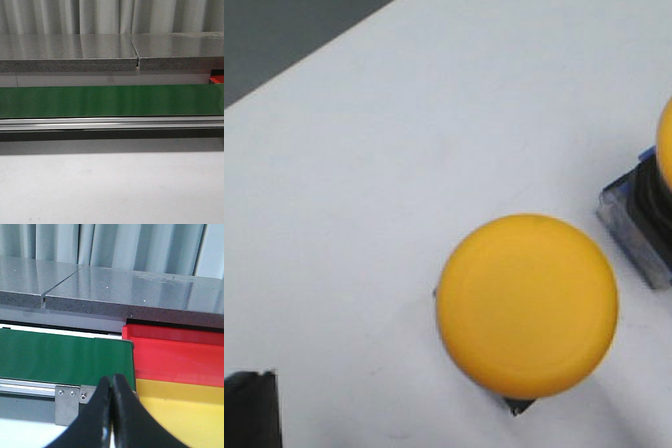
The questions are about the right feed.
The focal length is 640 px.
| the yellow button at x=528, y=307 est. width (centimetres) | 3.8 |
